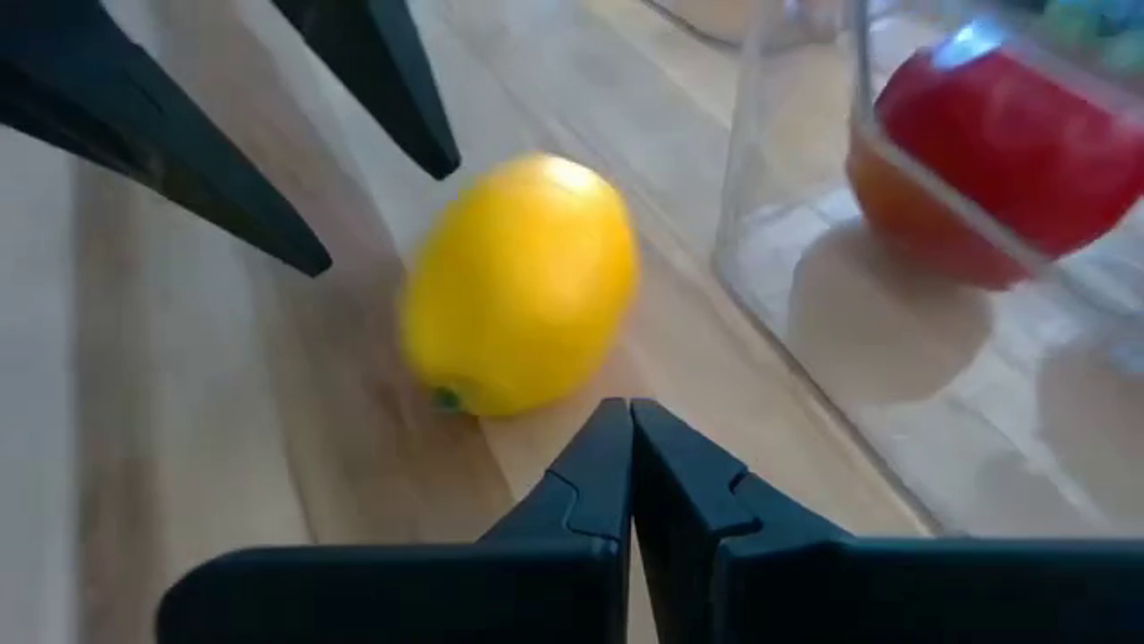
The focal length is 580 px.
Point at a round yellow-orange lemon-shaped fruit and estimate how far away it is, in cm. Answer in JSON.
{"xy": [522, 278], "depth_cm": 11.8}
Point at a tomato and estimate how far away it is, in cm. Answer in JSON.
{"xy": [1023, 144], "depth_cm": 13.5}
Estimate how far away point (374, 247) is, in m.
0.182
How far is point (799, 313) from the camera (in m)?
0.173
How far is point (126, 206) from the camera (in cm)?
18.9
